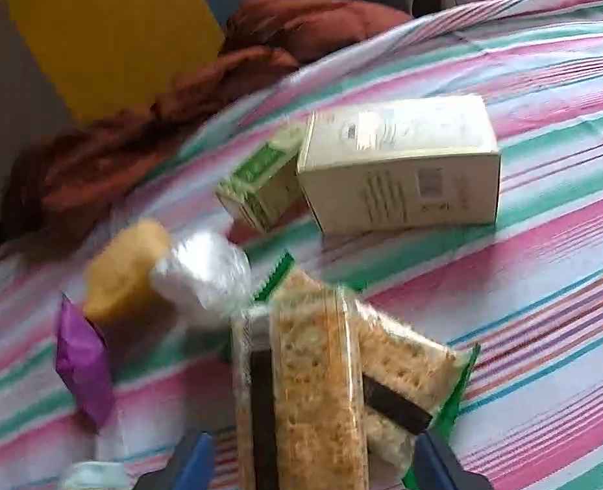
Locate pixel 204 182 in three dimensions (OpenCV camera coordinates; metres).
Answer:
(-0.073, -0.049, 0.298)

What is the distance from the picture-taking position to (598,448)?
4.34 inches

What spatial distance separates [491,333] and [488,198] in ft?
0.223

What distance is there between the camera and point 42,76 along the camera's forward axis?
0.708 metres

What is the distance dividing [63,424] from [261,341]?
16.5cm

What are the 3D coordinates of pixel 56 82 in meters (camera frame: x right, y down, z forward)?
(-0.542, -0.397, 0.726)

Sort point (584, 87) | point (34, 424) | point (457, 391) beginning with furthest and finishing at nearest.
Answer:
point (584, 87) → point (34, 424) → point (457, 391)

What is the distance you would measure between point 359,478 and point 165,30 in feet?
2.849

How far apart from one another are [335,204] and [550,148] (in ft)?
0.485

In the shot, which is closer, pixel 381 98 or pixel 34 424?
pixel 34 424

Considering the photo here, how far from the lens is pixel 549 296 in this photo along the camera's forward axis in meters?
0.160

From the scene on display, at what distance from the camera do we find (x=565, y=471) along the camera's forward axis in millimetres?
110

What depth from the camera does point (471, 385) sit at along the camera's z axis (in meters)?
0.148

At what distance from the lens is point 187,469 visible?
85mm

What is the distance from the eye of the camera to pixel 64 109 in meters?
0.769

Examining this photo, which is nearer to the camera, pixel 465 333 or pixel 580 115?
pixel 465 333

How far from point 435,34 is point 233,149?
22.1 cm

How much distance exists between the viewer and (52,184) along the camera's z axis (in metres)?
0.304

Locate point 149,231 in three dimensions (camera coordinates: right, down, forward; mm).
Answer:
(-93, -11, 233)

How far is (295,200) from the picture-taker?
0.817 feet

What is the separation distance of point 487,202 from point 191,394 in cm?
18.0

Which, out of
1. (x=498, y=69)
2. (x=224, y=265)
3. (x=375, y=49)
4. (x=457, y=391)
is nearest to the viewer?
(x=457, y=391)

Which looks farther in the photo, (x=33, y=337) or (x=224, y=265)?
(x=33, y=337)
